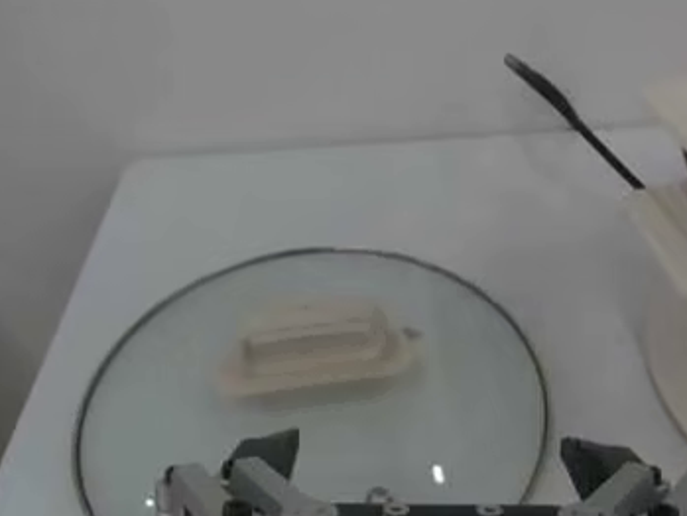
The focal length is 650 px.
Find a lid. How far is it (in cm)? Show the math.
Position in the image: (343, 343)
Edges: (73, 454), (529, 346)
Size in pixels = √((529 − 73)² + (454 − 346)²) = 469 px
Actual size ≈ 27.8 cm
Depth = focal length × actual size / size in pixels = 650 × 27.8 / 469 = 38.5 cm
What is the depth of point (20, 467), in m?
0.359
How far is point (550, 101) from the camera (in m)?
0.616
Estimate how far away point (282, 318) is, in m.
0.361
